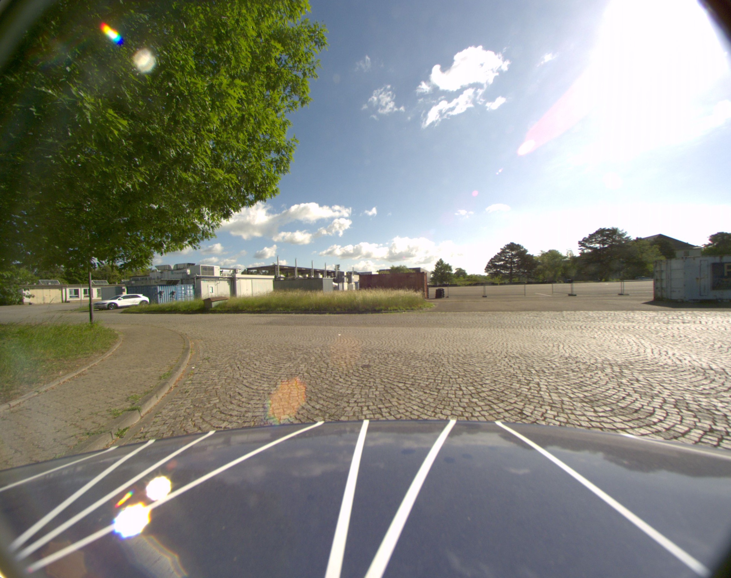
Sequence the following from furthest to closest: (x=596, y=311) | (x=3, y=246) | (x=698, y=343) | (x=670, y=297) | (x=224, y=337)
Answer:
(x=670, y=297) > (x=596, y=311) > (x=224, y=337) > (x=698, y=343) > (x=3, y=246)

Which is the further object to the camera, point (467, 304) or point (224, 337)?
point (467, 304)

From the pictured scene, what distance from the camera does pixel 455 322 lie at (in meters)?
10.6

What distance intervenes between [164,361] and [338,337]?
4618 mm

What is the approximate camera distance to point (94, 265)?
17.8ft

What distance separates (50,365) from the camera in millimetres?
5361

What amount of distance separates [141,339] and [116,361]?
3.39 m

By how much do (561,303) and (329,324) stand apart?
15235mm

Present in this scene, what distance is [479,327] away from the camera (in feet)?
30.4

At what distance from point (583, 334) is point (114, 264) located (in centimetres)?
1190

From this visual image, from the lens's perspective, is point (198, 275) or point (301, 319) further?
point (198, 275)

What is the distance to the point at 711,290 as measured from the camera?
1406 centimetres

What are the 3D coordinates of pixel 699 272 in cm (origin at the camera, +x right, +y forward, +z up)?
(1842, 1423, 108)

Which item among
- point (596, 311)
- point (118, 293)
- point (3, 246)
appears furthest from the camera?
point (118, 293)

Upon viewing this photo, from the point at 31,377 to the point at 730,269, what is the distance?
27.4m

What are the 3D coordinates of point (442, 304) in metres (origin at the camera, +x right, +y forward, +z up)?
(5.76, 19.45, -0.93)

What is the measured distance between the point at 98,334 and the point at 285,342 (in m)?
7.15

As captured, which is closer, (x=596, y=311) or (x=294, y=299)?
(x=596, y=311)

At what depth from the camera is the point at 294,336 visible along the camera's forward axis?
361 inches

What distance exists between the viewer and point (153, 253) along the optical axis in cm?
660

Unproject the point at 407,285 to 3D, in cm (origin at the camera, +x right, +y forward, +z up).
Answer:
(366, 2289, 57)

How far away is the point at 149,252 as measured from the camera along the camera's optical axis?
22.0ft

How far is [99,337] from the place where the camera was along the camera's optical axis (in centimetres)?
872
